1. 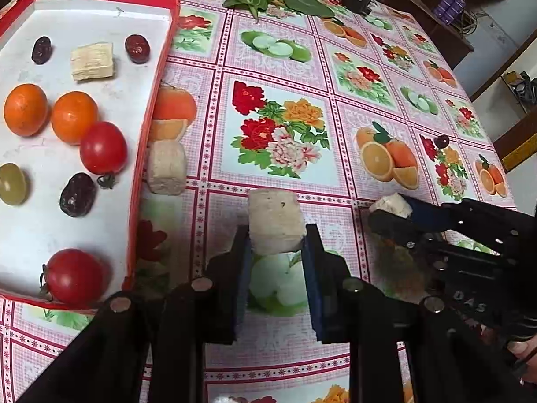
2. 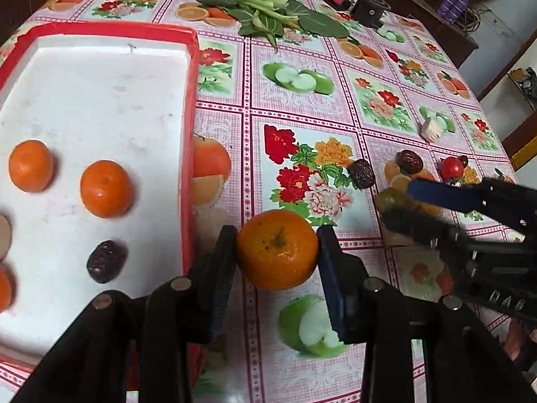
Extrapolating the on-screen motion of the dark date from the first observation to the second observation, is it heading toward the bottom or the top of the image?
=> the bottom
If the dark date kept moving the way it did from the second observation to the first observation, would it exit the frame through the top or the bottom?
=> the top
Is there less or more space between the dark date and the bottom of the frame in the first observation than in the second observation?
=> more
